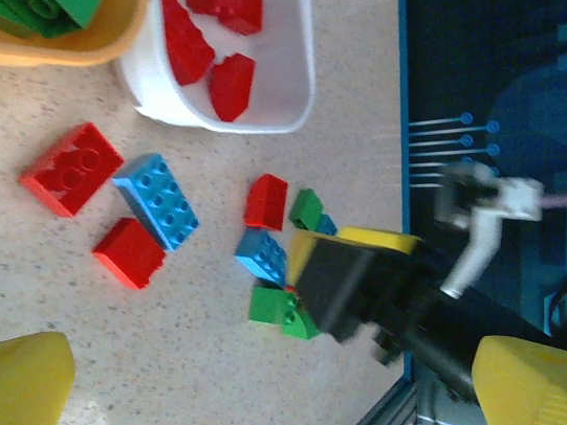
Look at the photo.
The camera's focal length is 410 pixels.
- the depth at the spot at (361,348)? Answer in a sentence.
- It's roughly 57.8 cm from the lens.
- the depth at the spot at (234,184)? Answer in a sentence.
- It's roughly 36.2 cm from the lens.
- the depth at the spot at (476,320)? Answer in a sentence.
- It's roughly 22.6 cm from the lens.
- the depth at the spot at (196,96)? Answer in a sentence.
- It's roughly 31.9 cm from the lens.
